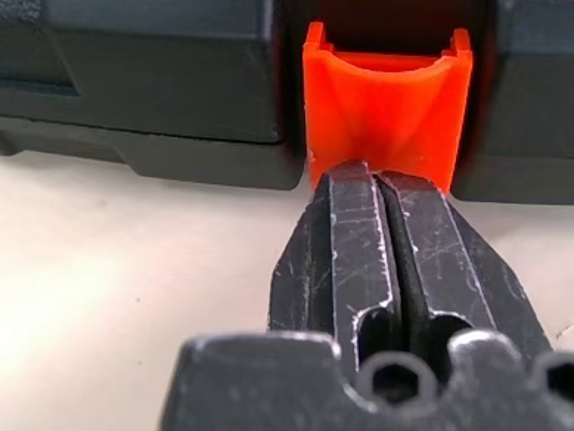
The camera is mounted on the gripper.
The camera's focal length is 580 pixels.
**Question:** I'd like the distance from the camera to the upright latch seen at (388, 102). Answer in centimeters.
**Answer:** About 9.3 cm from the camera.

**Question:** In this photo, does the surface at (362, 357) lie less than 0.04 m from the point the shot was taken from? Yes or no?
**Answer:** No.

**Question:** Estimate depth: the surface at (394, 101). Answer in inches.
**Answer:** Depth: 3.6 in.

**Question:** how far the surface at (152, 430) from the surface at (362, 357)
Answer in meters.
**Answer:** About 0.076 m, straight-line.

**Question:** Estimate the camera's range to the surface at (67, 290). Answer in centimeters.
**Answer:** The depth is 14.0 cm.

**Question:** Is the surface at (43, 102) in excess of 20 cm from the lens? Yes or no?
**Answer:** No.

